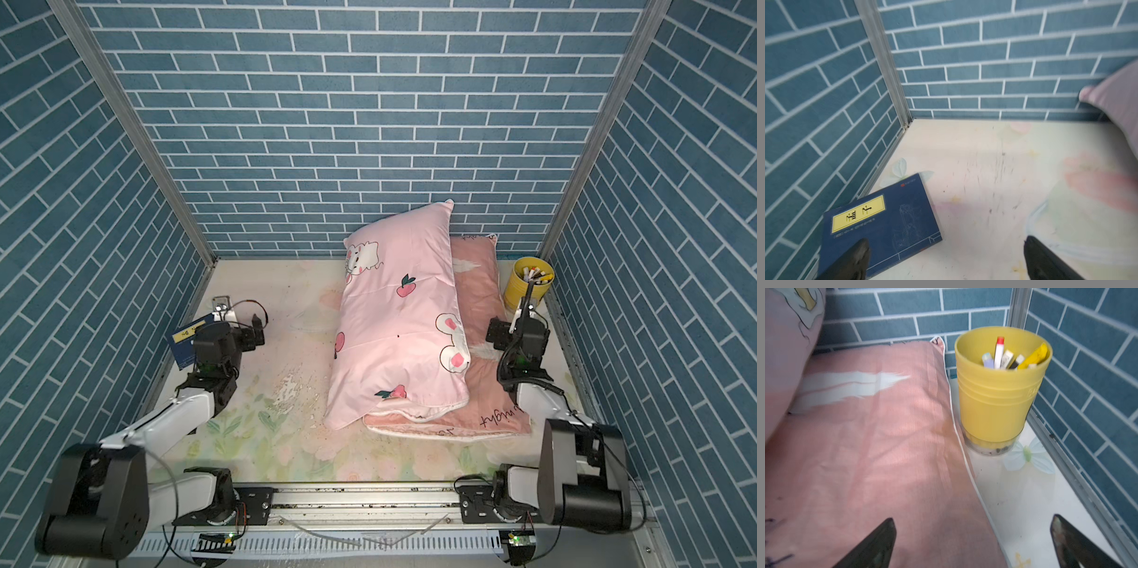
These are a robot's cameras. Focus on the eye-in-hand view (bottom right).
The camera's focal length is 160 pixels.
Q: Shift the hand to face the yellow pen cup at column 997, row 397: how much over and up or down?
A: 3.4 cm to the right / 3.9 cm up
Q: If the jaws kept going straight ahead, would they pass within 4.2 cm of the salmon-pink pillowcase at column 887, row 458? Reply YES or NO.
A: NO
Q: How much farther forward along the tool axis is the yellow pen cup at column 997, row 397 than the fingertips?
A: 11.4 cm
